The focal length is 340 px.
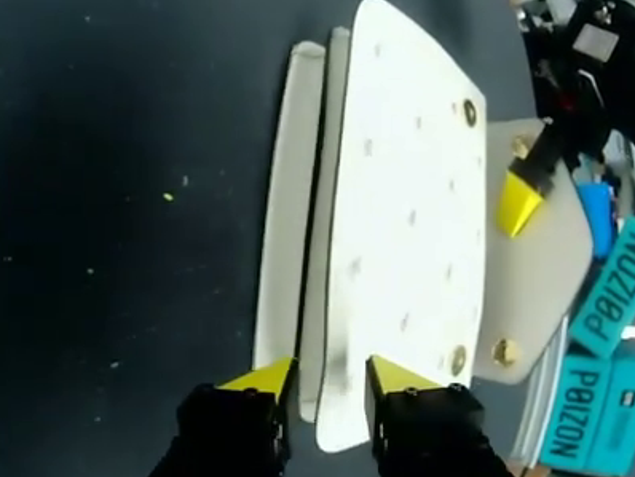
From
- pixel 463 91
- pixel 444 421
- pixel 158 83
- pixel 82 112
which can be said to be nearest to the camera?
pixel 444 421

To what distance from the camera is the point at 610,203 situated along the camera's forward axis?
0.643 metres

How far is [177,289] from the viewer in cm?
13.3

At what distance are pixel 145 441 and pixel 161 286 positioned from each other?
7.2 centimetres

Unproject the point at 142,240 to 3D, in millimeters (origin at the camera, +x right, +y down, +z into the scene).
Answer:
(-70, 1, 124)

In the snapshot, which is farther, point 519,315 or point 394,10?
point 519,315

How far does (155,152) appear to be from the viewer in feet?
0.416

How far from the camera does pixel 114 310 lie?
0.115m

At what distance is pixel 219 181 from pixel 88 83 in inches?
2.95

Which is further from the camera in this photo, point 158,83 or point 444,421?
point 158,83

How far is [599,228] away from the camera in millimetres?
642

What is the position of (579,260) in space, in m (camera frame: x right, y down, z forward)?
(0.163, 0.015, 0.164)

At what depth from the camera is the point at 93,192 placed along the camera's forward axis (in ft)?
0.363

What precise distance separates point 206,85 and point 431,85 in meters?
0.114

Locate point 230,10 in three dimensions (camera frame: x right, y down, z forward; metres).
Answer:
(-0.047, -0.119, 0.144)

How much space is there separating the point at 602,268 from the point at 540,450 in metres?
0.546

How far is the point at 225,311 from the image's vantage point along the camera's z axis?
0.146 meters

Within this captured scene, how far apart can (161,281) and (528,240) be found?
0.705ft

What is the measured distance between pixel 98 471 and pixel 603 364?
39.75 inches

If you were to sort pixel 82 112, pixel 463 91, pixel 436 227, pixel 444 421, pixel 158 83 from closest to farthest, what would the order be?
pixel 444 421, pixel 82 112, pixel 158 83, pixel 436 227, pixel 463 91

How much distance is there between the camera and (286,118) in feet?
0.537

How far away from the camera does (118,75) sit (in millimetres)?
113

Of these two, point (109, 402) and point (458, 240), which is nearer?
point (109, 402)
